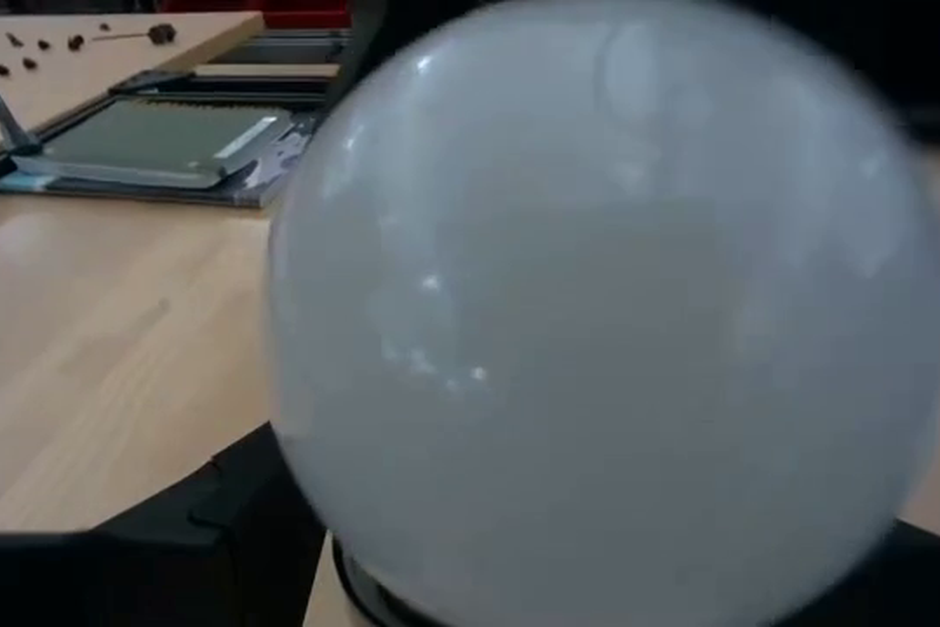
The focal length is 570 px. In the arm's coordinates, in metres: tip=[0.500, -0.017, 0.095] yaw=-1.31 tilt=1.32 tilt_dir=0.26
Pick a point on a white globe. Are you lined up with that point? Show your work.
White globe: pixel (592, 314)
Spot straight below the gripper: below the picture
Gap right in the picture ~ 0.009 m
Gap up in the picture ~ -0.033 m (measured parallel to the ground, though from here the point appears above the landing spot)
Picture right, in the arm's axes = (cos(yaw), sin(yaw)) = (cos(-1.31), sin(-1.31)) = (0.258, -0.966)
Picture up, in the arm's axes = (-sin(yaw), cos(yaw)) = (0.966, 0.258)
Move = gap right * picture right + gap up * picture up = 0.009 * (0.258, -0.966) + (-0.033) * (0.966, 0.258) = (-0.030, -0.017) m
Goal = tip + move = (0.500, -0.017) + (-0.030, -0.017) = (0.470, -0.034) m
Length of the move = sqrt((-0.030)**2 + (-0.017)**2) = 0.034 m
Lined up (within 0.02 m)? 0.034 >= 0.02, so no
